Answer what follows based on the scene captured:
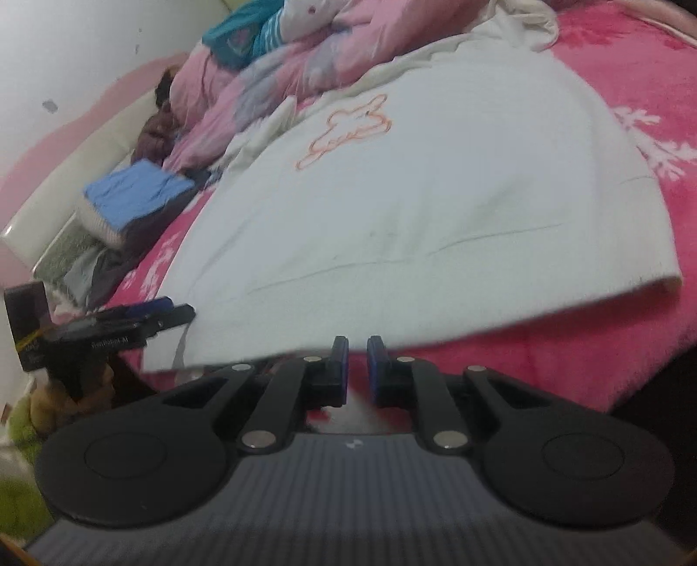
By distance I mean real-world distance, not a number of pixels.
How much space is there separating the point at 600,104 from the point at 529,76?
0.397ft

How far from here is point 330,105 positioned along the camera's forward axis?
0.560 meters

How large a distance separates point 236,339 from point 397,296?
0.129 metres

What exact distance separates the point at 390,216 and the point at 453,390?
16.9 cm

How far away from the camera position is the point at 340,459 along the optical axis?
5.3 centimetres

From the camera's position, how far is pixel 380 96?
0.458 metres

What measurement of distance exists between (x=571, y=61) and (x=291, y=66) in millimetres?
714

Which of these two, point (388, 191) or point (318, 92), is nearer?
point (388, 191)

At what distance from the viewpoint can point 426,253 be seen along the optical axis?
0.189 m

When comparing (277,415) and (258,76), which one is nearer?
(277,415)

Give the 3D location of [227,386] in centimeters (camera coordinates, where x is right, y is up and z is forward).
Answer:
(-3.4, -3.1, 7.8)

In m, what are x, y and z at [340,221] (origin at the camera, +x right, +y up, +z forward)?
(-0.011, 0.041, 0.267)

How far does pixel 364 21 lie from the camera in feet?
1.985

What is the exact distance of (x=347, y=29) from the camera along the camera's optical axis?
66.5 centimetres

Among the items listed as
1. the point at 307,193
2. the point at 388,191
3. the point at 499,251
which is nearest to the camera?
the point at 499,251

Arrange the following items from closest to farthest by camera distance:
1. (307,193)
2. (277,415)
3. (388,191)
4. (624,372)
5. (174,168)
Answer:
1. (277,415)
2. (624,372)
3. (388,191)
4. (307,193)
5. (174,168)

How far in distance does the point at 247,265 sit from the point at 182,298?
0.375ft

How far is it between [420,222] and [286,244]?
130 millimetres

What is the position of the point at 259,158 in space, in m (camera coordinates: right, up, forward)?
(-0.169, 0.202, 0.541)

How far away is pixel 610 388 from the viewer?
9.7 centimetres

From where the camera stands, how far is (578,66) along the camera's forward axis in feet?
0.839

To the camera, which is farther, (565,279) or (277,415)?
(565,279)

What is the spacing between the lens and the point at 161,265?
1.551 feet
